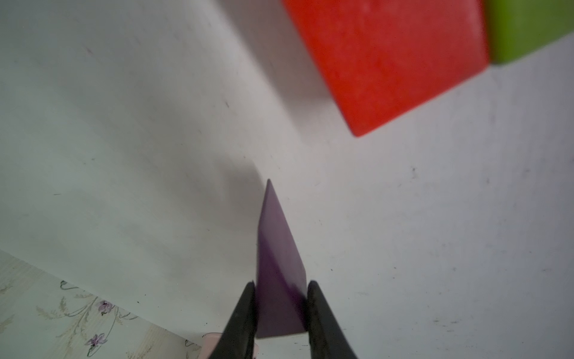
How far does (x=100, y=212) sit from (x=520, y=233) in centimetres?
25.8

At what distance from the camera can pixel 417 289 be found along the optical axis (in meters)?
0.15

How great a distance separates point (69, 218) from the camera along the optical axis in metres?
0.16

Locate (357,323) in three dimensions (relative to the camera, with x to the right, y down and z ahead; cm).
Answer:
(7.8, 14.5, 21.3)

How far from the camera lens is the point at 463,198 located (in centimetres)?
9.6

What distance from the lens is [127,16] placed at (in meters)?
0.07

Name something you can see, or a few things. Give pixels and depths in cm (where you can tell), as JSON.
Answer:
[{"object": "red brick", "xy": [388, 62], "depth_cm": 4.2}, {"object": "purple wedge", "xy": [276, 248]}]

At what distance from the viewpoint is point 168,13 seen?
6.6 cm

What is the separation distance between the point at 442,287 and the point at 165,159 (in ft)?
0.66

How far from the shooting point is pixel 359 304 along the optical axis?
183mm

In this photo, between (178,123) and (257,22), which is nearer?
(257,22)

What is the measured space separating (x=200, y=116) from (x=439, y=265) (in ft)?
0.54

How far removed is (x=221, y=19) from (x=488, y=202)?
135 mm

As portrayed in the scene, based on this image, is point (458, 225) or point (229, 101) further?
point (458, 225)

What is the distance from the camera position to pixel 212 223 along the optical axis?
0.444ft

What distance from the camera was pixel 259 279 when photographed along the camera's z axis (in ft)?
0.25

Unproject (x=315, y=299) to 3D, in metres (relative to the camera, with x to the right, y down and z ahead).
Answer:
(0.013, 0.045, 0.079)

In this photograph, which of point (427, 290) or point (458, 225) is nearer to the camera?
point (458, 225)
